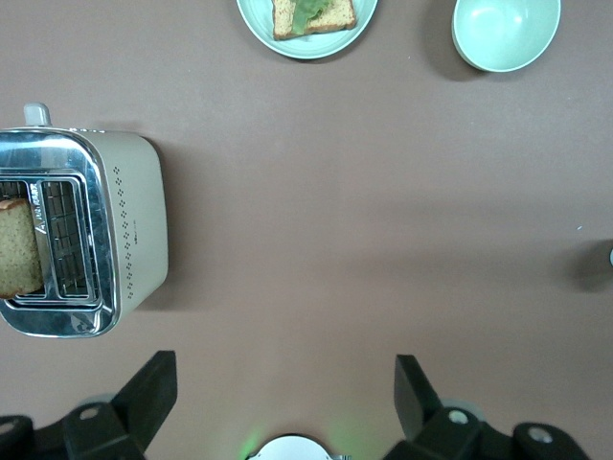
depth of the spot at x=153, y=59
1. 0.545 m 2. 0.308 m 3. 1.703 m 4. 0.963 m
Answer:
1. 0.545 m
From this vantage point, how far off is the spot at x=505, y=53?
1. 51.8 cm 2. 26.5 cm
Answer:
1. 51.8 cm
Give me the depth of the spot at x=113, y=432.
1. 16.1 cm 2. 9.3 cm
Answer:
2. 9.3 cm
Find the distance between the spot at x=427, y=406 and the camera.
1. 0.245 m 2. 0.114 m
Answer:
2. 0.114 m
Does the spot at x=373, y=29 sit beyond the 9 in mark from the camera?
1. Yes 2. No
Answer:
1. Yes
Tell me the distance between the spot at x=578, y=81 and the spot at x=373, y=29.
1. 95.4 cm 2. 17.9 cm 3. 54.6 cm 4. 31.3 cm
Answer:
4. 31.3 cm
